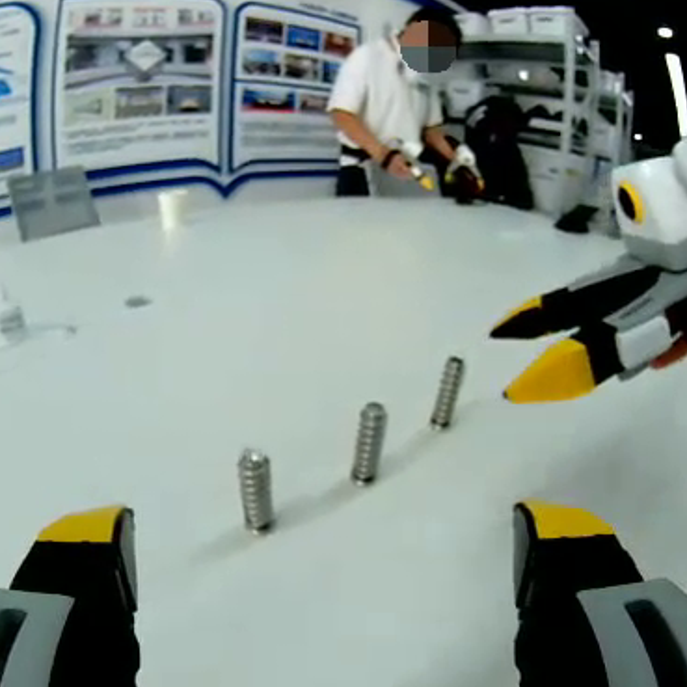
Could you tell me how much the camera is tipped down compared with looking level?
29°

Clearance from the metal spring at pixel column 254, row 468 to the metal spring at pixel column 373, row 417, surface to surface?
2.3 inches

